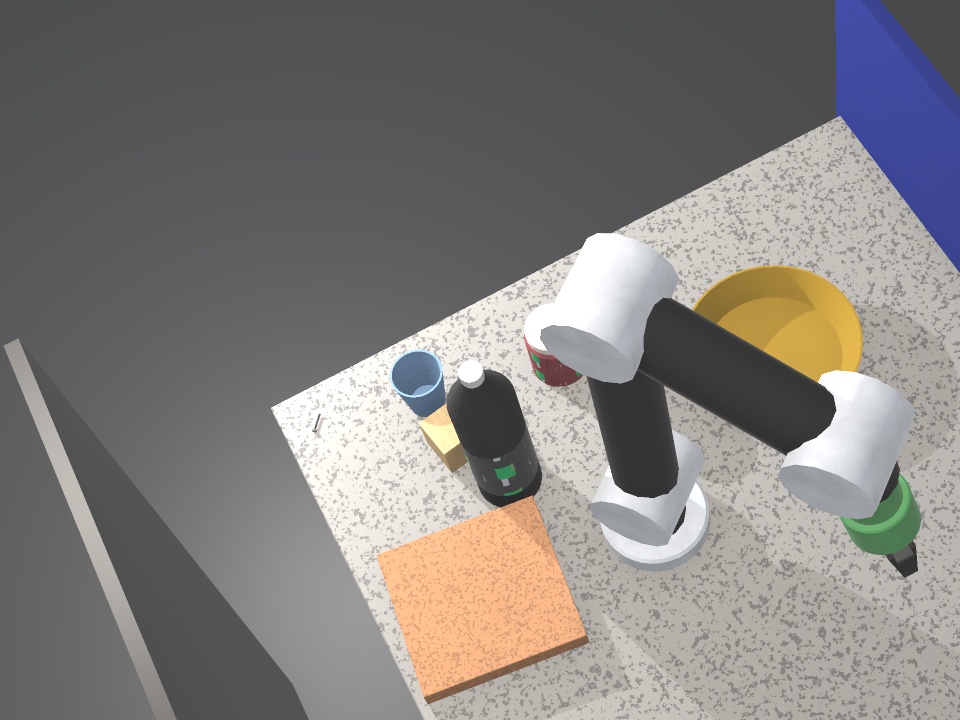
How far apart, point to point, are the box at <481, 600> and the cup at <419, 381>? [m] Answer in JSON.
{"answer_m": 0.3}
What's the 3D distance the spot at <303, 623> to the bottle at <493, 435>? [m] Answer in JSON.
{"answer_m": 1.3}
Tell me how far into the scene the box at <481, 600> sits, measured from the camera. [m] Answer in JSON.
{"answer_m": 2.4}
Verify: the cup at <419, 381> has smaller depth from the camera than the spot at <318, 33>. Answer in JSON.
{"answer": true}
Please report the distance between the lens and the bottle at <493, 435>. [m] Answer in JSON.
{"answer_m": 2.3}
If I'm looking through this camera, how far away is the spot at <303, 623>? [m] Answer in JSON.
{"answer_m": 3.5}
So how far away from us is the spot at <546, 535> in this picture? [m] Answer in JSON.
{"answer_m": 2.5}
